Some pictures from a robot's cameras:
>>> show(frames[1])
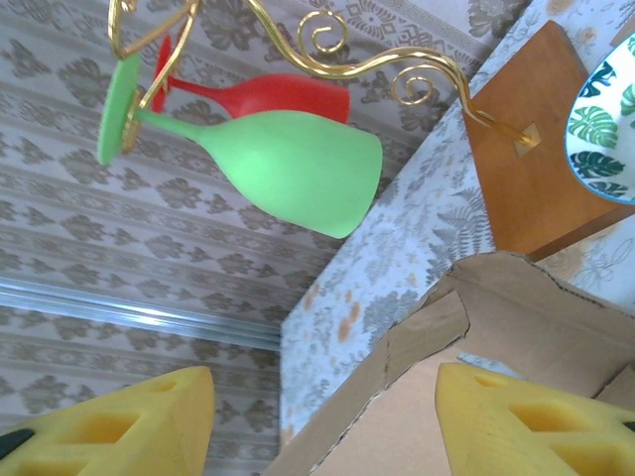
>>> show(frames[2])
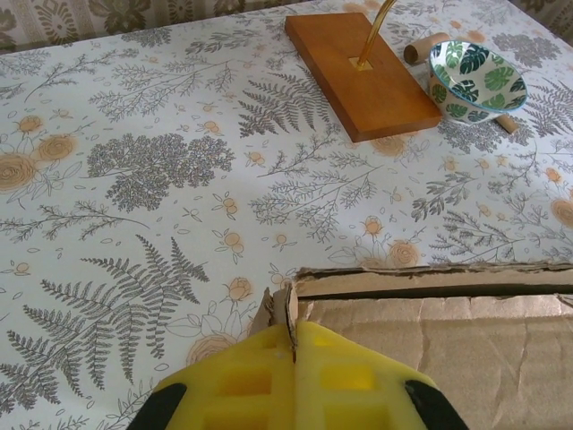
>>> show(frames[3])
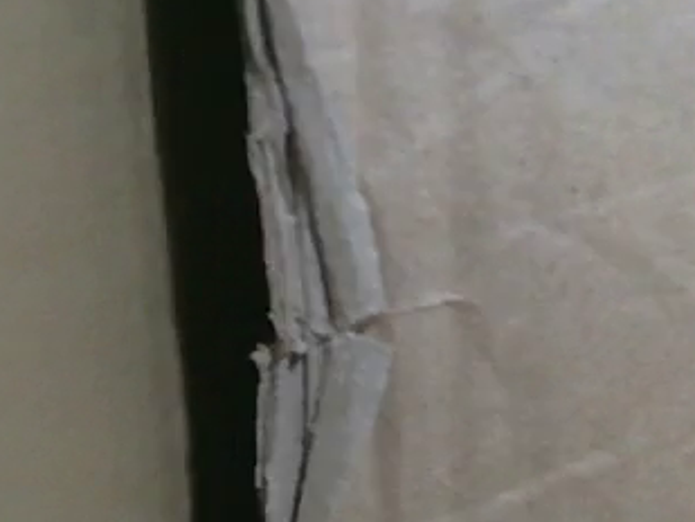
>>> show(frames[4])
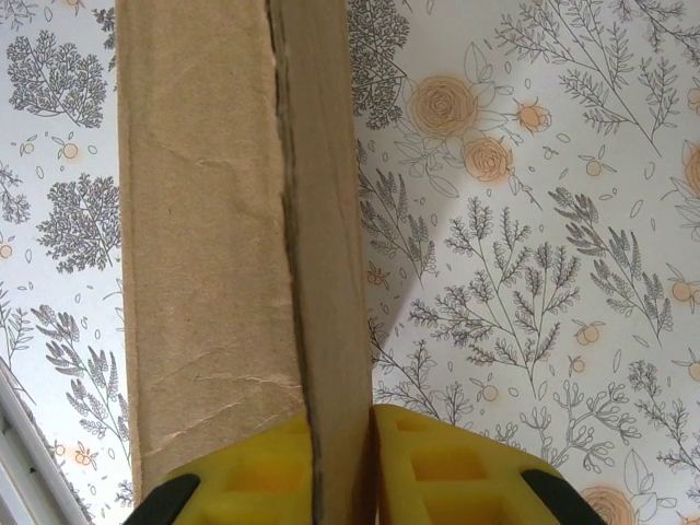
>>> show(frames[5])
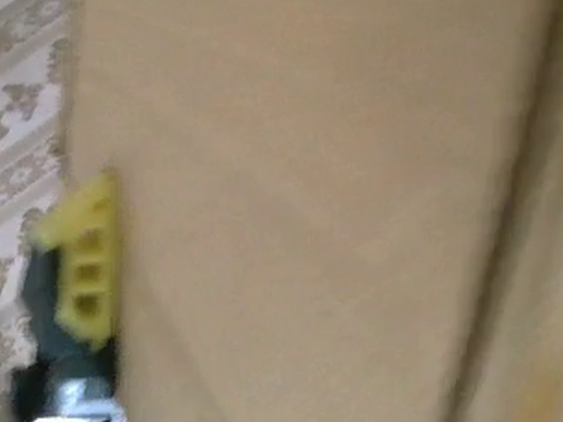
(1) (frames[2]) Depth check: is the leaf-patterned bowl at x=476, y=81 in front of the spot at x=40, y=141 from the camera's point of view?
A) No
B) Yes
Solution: A
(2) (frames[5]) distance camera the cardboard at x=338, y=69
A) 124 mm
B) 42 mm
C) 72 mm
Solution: A
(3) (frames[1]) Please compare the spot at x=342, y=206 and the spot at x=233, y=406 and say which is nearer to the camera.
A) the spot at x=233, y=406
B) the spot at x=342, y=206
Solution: B
